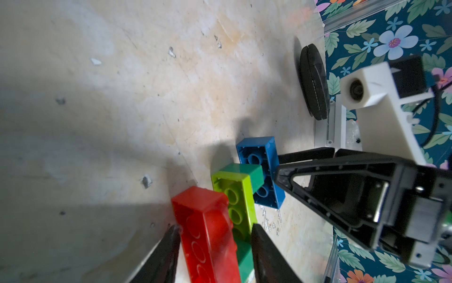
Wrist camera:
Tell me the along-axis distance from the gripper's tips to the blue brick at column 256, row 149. about 6.8 cm
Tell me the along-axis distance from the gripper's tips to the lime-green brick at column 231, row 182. about 3.0 cm
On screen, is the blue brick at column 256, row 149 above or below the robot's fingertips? above
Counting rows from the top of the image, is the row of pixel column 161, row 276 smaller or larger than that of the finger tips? larger
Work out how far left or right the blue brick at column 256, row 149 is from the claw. 3.6 cm right
